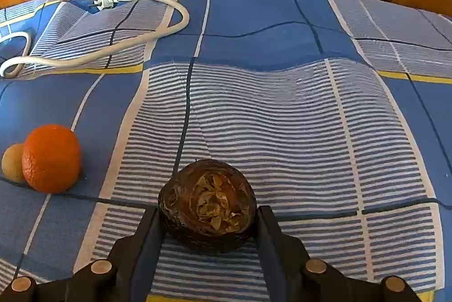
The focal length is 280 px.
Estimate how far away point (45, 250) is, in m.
0.119
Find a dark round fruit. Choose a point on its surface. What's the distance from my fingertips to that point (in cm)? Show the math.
Where the fingertips would meet: pixel (208, 216), depth ~ 12.9 cm
Dark round fruit: pixel (206, 204), depth ~ 10.7 cm
Ahead = object depth - fingertip depth = 10.7 - 12.9 = -2.2 cm
Right of the fingertips ~ -0.1 cm
Down from the fingertips ~ -1.1 cm
Total distance = sqrt(ahead**2 + right**2 + down**2) = sqrt((-2.2)**2 + (-0.1)**2 + (-1.1)**2) = 2.5 cm
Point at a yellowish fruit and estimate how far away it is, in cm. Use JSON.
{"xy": [12, 170], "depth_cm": 13.8}
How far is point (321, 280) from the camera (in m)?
0.067
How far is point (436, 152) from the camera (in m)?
0.122
